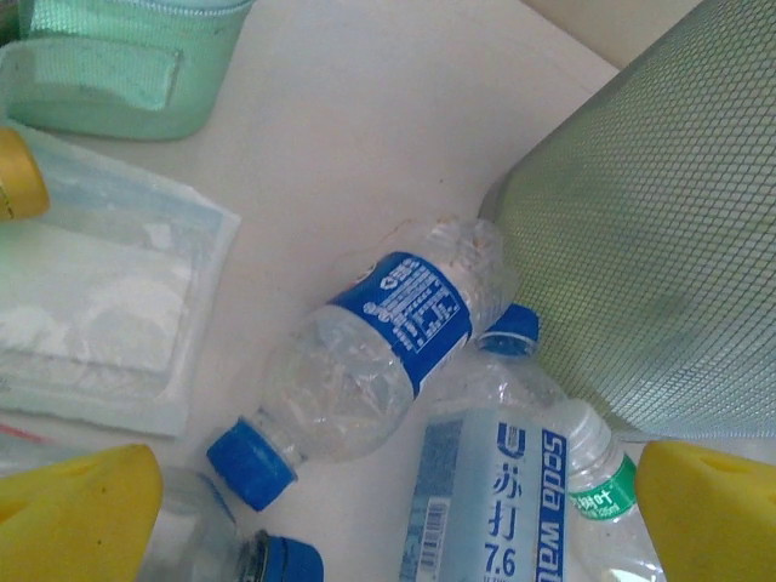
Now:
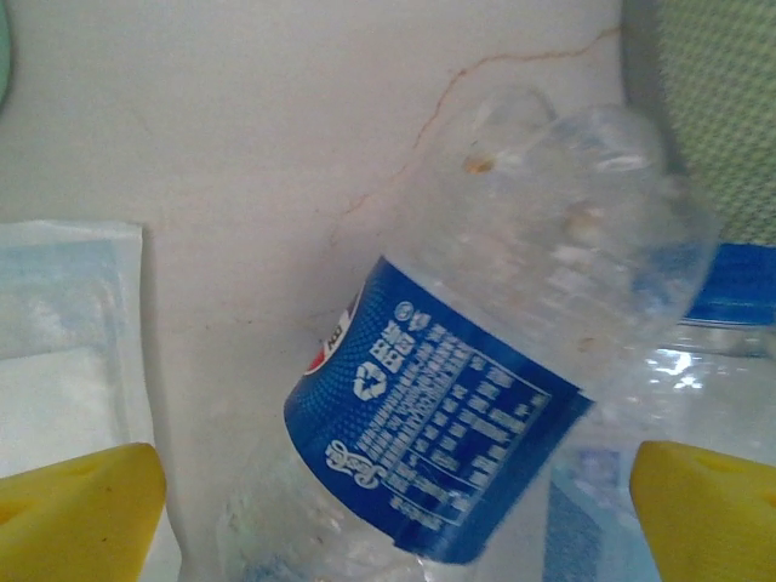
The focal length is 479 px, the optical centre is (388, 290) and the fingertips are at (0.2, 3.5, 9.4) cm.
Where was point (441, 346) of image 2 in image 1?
[423, 273]
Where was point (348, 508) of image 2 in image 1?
[373, 327]
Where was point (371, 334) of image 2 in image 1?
[389, 268]
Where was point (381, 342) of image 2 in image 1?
[395, 270]
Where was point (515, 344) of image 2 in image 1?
[451, 280]
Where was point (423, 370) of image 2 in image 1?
[415, 280]
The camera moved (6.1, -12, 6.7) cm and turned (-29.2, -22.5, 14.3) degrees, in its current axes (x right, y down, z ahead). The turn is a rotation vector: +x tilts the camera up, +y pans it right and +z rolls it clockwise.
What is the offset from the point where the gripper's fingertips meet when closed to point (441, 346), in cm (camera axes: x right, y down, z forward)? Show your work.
In image 1: (423, 273)
Lens distortion: small
Without the rotation = (423, 273) rotated by (29.2, 22.5, -14.3) degrees = (613, -63)
Shift in y = -63 - 346 = -409 px
Pixels from centre = -63 - 290 = -353 px
Depth = (focal length · move down - pixels from centre · move ahead) / shift = (479 · (-12) - (-353) · 6.7) / (-409) = (-5748 - (-2365.1)) / (-409) = -3382.9 / (-409) = 8.3 cm
Right of the camera = (x - centre x) · depth / focal length = (441 - 388) · 8.3 / 479 = 0.9 cm
Down from the camera = (y - centre y) · depth / focal length = (346 - 290) · 8.3 / 479 = 1.0 cm
Offset = (right, down, depth) - fingertips = (0.9, 1.0, 8.3) - (0.2, 3.5, 9.4) = (0.7, -2.5, -1.1) cm
Between the fingers? no
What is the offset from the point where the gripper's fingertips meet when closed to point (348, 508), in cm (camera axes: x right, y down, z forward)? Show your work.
In image 1: (373, 327)
Lens distortion: small
Without the rotation = (373, 327) rotated by (29.2, 22.5, -14.3) degrees = (557, 37)
Shift in y = 37 - 508 = -471 px
Pixels from centre = 37 - 290 = -253 px
Depth = (focal length · move down - pixels from centre · move ahead) / shift = (479 · (-12) - (-253) · 6.7) / (-471) = (-5748 - (-1695.1)) / (-471) = -4052.9 / (-471) = 8.6 cm
Right of the camera = (x - centre x) · depth / focal length = (348 - 388) · 8.6 / 479 = -0.7 cm
Down from the camera = (y - centre y) · depth / focal length = (508 - 290) · 8.6 / 479 = 3.9 cm
Offset = (right, down, depth) - fingertips = (-0.7, 3.9, 8.6) - (0.2, 3.5, 9.4) = (-0.9, 0.4, -0.8) cm
Between the fingers? yes
